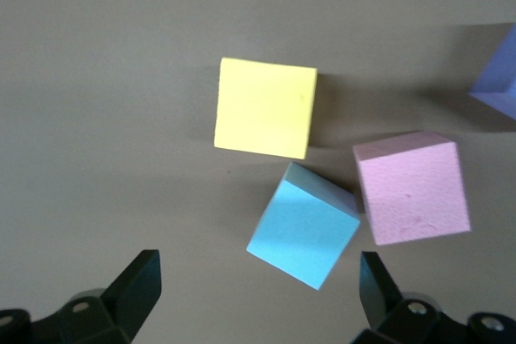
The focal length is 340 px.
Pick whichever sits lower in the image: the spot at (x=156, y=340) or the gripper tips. The spot at (x=156, y=340)
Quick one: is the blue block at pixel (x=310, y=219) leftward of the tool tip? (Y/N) N
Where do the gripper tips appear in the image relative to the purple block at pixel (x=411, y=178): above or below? Below
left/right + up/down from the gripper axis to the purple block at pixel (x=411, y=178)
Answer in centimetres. Right by 9.3 centimetres, then up by 3.5 centimetres
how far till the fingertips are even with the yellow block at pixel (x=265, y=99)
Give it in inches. 2.5 inches
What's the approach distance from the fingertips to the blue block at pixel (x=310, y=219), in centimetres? 6.4 centimetres
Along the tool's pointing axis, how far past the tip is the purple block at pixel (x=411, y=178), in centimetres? 5.4 centimetres
